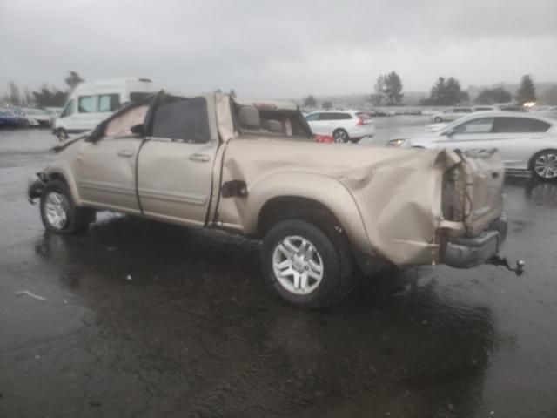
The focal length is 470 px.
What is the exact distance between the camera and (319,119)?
22.0m

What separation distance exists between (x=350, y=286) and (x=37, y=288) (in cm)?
272

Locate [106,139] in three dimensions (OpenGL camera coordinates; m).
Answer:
(-1.90, 0.76, -5.14)

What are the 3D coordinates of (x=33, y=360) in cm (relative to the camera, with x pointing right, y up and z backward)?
(-153, -95, -292)

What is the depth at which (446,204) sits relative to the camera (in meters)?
3.14

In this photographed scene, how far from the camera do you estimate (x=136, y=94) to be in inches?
618

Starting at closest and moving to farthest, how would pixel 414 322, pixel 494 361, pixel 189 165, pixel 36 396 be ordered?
pixel 36 396, pixel 494 361, pixel 414 322, pixel 189 165

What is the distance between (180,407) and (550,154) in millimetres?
10379

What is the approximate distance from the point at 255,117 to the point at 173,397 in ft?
8.76

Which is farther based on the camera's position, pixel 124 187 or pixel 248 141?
pixel 124 187

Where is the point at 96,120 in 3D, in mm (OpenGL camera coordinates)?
(-6531, 3164, -16672)

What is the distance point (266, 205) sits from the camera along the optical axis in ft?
12.6

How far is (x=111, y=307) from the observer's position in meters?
3.72

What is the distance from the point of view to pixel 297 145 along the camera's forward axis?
371cm

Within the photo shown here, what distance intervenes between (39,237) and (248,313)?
3414mm

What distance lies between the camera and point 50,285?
165 inches

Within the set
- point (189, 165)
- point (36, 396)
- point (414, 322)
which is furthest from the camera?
point (189, 165)

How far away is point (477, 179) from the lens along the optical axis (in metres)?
3.22

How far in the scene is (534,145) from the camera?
10258 millimetres

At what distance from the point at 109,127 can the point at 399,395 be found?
416 cm

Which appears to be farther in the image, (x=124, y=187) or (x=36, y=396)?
(x=124, y=187)

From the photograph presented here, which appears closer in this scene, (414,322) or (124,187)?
(414,322)

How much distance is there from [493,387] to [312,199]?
171 cm
